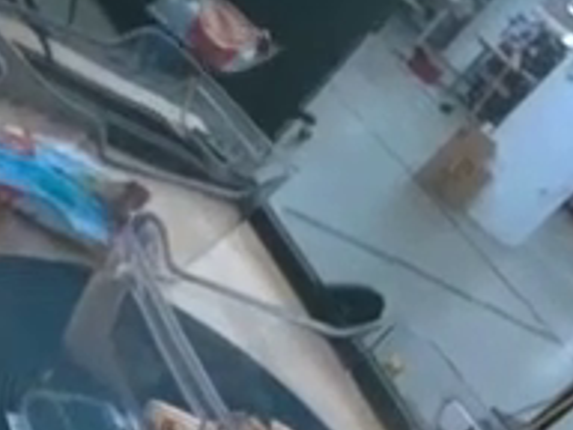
camera-to-spot at (174, 249) distance	0.74 meters
depth to the spot at (467, 177)	5.06 meters
the spot at (559, 332) depth from viewpoint	4.66 meters
measured depth of the spot at (46, 162)	0.61 meters
depth to the spot at (520, 108)	5.01 meters
